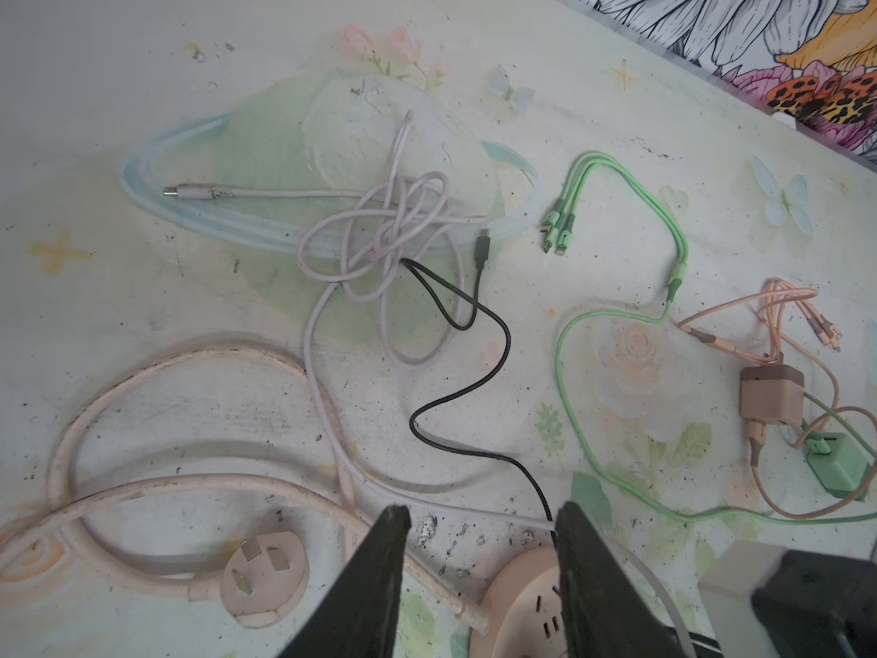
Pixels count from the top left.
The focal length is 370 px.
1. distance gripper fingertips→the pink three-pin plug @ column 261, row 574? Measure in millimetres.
149 mm
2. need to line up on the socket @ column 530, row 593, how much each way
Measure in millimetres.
right: 30 mm, down: 152 mm
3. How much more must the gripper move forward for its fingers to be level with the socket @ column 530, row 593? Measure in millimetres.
68 mm
